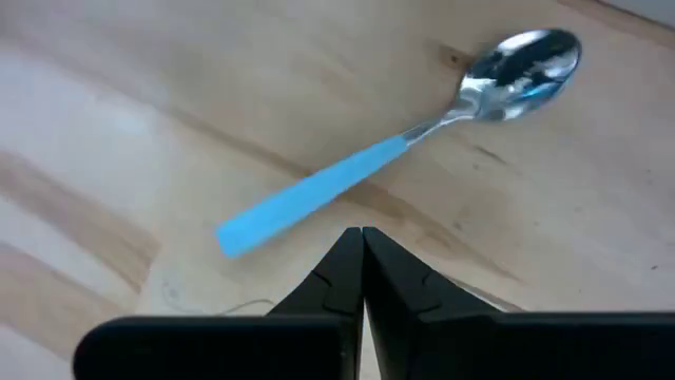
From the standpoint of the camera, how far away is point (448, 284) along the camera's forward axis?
69 mm

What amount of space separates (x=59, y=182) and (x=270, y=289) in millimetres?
119

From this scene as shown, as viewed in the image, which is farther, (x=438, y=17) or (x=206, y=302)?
(x=206, y=302)

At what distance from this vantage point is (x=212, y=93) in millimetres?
156

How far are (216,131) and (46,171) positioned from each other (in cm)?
9.3

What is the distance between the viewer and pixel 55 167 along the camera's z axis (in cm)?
17.1

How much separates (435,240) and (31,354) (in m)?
0.221

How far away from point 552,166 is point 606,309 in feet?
0.217

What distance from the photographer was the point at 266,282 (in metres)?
0.163

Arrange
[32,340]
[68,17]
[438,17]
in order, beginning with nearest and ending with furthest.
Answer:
[438,17], [68,17], [32,340]

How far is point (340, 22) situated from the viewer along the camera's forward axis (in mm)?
146

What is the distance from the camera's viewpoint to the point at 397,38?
0.144 m

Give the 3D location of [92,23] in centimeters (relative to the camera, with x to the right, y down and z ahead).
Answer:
(-11.4, -7.7, 16.0)

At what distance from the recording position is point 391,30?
0.143 meters

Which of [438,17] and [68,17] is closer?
[438,17]

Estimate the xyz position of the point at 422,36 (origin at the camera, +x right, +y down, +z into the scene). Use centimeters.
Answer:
(3.6, -6.3, 14.2)

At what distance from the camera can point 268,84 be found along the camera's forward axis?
152 millimetres

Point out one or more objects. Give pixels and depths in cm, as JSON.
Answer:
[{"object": "light-blue handle", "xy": [315, 190], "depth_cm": 15.0}]
